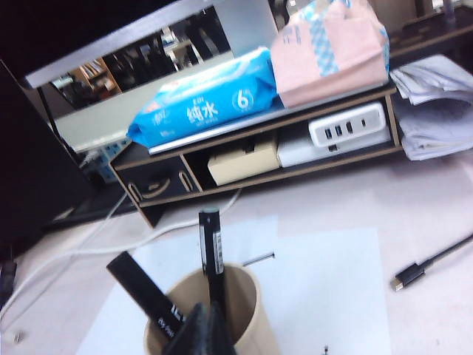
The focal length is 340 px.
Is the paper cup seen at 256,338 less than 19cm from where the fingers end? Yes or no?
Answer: yes
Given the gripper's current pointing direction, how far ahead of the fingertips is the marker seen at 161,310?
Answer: 68mm
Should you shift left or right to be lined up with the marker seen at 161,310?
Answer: left
